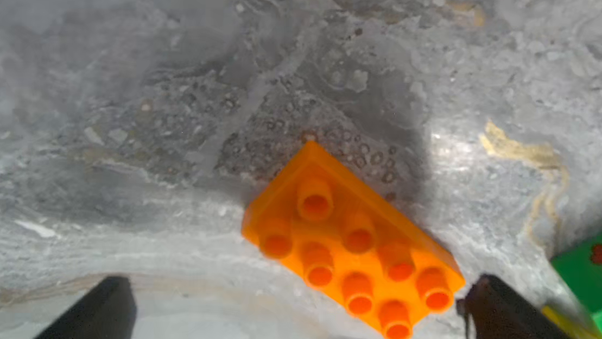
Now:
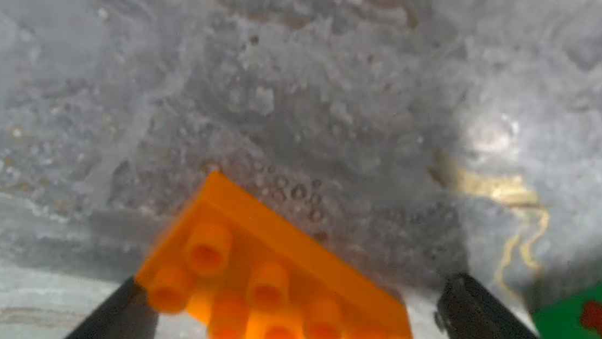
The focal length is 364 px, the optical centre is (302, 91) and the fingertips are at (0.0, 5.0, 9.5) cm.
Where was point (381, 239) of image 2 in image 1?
[439, 198]
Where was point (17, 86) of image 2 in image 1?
[154, 67]
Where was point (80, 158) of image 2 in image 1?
[197, 130]
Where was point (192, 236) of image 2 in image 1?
[303, 189]
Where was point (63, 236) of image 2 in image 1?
[167, 201]
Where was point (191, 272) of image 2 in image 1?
[299, 220]
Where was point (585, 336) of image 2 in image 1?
[596, 270]
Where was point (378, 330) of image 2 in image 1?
[438, 270]
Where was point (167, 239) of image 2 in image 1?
[274, 195]
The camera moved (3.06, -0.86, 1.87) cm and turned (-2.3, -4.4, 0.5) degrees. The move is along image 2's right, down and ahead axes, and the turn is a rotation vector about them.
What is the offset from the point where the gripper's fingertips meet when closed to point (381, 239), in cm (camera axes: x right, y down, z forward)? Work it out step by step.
Same point in image 1: (439, 198)
Lens distortion: small
With the camera's turn undone = (439, 198) rotated by (2.3, 4.4, -0.5) degrees = (471, 184)
Parallax in x = 471 - 381 = 90 px
Pixels from centre = 471 - 302 = 169 px
Depth = (focal length * move right - pixels from centre * move ahead) / parallax = (364 * 3.06 - 169 * 1.87) / 90 = (1113.84 - 316.03) / 90 = 797.81 / 90 = 8.9 cm
Right of the camera ~ 1.9 cm
Down from the camera ~ 3.4 cm
Offset = (right, down, depth) - fingertips = (1.9, 3.4, 8.9) - (0.0, 5.0, 9.5) = (1.9, -1.6, -0.6) cm
Would closing now pinch that exact spot? no
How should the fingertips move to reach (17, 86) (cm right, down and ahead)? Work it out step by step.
Same point in image 1: (154, 67)
Lens distortion: small
With the camera's turn undone = (154, 67) rotated by (2.3, 4.4, -0.5) degrees = (185, 54)
Parallax in x = 185 - 17 = 168 px
Pixels from centre = 185 - 302 = -117 px
Depth = (focal length * move right - pixels from centre * move ahead) / parallax = (364 * 3.06 - (-117) * 1.87) / 168 = (1113.84 - (-218.79)) / 168 = 1332.63 / 168 = 7.9 cm
Right of the camera = (x - centre x) * depth / focal length = (17 - 302) * 7.9 / 364 = -6.2 cm
Down from the camera = (y - centre y) * depth / focal length = (86 - 91) * 7.9 / 364 = -0.1 cm
Offset = (right, down, depth) - fingertips = (-6.2, -0.1, 7.9) - (0.0, 5.0, 9.5) = (-6.2, -5.1, -1.6) cm
Would closing now pinch that exact spot? no
